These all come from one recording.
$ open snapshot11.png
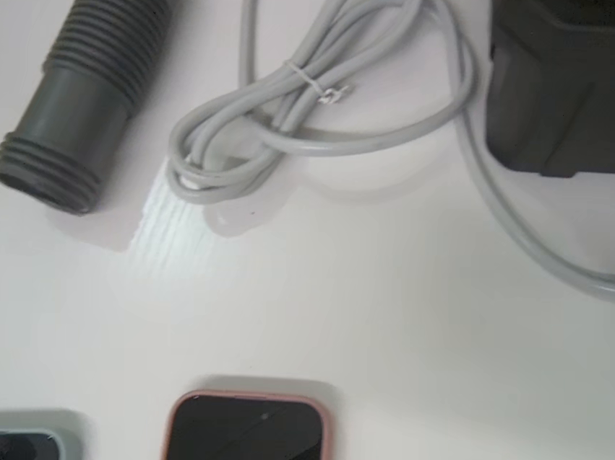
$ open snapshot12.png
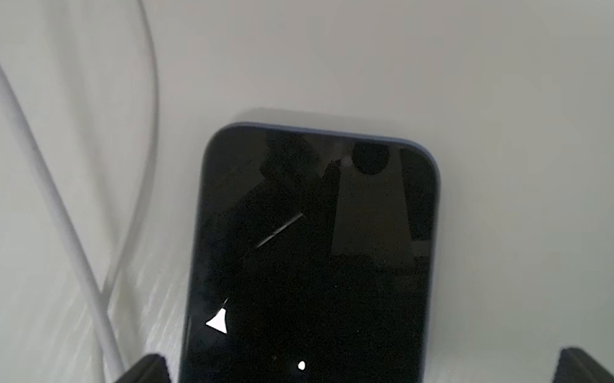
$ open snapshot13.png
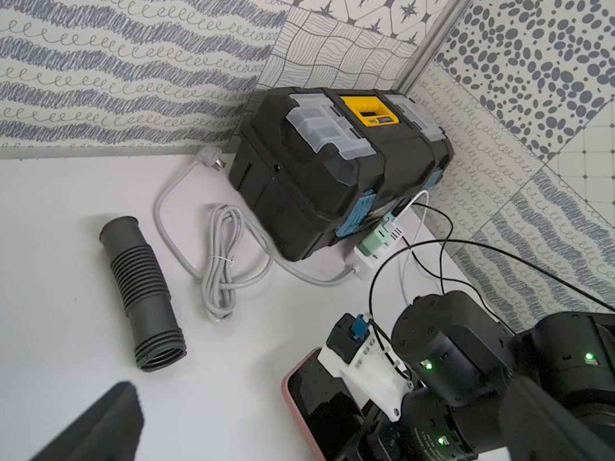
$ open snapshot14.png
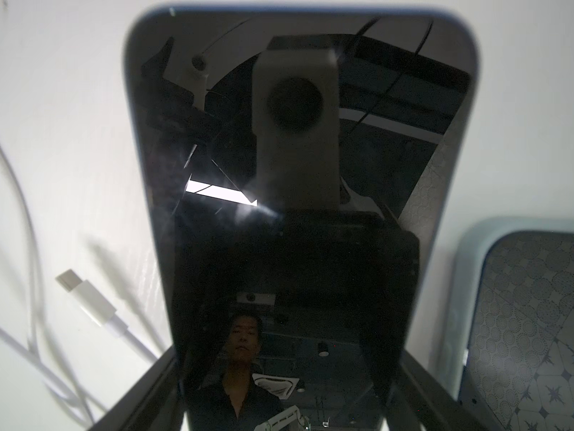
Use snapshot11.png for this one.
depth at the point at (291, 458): 209 mm.
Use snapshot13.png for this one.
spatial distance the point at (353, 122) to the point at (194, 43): 257 mm.
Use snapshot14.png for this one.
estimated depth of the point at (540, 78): 78 mm.
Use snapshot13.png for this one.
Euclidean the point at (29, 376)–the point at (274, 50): 511 mm.
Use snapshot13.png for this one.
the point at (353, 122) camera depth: 594 mm.
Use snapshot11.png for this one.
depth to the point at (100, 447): 237 mm.
